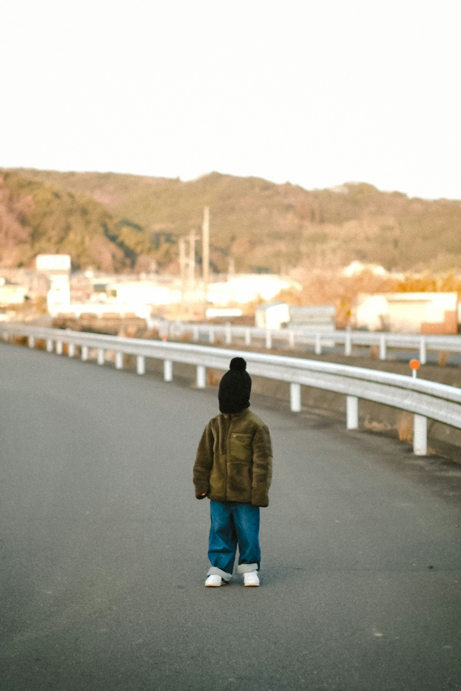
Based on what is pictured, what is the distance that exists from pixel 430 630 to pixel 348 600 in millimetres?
606

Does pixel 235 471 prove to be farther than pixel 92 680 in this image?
Yes

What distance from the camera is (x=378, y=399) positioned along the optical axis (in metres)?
11.2

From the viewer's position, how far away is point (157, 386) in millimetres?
19297

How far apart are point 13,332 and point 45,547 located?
34299mm

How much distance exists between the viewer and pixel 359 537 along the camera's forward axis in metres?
6.39

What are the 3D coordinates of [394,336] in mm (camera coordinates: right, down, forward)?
(4995, -279, 27047)

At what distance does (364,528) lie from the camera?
668cm

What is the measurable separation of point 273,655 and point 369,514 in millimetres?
3223

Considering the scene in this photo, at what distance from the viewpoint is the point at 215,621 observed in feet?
15.0

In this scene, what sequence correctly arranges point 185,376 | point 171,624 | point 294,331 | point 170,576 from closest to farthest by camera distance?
point 171,624 → point 170,576 → point 185,376 → point 294,331

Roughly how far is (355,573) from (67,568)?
1.80m

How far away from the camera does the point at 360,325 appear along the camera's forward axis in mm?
50125

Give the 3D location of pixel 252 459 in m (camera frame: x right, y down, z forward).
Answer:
(0.13, 0.69, 5.32)

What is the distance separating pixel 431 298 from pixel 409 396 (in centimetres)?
3798

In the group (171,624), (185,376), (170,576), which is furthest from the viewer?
(185,376)

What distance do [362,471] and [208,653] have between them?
5166mm

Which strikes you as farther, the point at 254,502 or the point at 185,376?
the point at 185,376

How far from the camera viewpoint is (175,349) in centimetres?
2006

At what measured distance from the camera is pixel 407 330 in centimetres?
4681

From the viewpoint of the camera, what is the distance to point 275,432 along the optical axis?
12.0 meters

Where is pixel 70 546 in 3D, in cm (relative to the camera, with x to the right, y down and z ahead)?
(-111, 140, 614)

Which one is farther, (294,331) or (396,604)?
(294,331)
